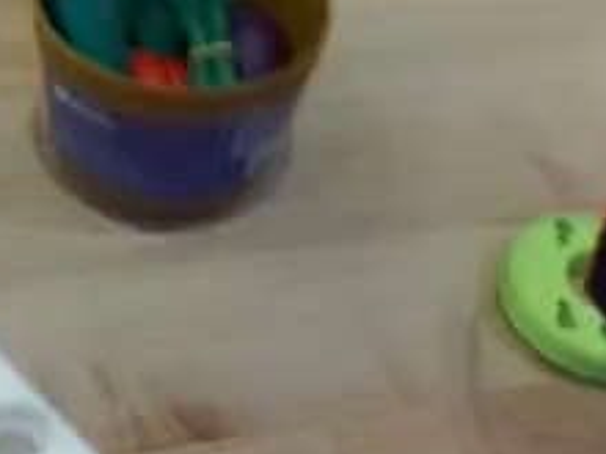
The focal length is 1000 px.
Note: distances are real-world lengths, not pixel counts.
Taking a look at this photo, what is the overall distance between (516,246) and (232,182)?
0.138m

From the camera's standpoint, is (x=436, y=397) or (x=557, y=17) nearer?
(x=436, y=397)

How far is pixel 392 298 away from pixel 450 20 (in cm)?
23.2

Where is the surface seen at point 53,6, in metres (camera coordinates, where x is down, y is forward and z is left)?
(-0.102, 0.449, 0.115)

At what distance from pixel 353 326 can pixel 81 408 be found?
13.3 cm

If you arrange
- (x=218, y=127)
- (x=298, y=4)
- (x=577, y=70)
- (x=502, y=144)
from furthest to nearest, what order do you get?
(x=577, y=70), (x=502, y=144), (x=298, y=4), (x=218, y=127)

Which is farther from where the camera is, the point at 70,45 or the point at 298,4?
the point at 298,4

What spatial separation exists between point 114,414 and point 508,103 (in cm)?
30.9

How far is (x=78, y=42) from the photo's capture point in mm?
446

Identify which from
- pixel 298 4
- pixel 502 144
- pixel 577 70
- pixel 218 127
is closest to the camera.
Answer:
pixel 218 127

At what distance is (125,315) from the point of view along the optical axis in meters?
0.451

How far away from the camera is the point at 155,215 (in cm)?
48.2

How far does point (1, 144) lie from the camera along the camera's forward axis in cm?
50.5

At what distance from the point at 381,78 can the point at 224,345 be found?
0.217 metres

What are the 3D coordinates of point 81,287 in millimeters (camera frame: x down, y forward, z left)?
(28, 457, 103)

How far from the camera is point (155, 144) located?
43.8 centimetres

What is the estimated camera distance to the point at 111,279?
464 millimetres

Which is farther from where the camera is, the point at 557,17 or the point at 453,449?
the point at 557,17

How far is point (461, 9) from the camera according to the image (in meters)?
0.659

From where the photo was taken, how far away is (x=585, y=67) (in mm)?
641

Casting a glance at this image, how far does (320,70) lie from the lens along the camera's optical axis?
23.41 inches

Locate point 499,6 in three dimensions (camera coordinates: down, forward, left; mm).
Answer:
(-142, 668, -123)

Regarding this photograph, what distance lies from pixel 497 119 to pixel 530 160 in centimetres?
3.4
